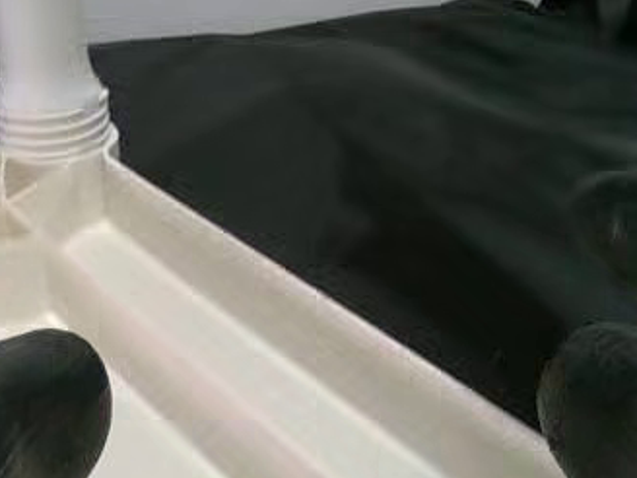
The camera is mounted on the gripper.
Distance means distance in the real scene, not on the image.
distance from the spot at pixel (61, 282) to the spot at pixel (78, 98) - 2.7 inches.
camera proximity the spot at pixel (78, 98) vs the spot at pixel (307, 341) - The spot at pixel (307, 341).
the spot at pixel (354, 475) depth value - 8.1 inches.
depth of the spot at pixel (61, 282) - 10.6 inches.
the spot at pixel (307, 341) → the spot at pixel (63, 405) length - 6.3 inches.
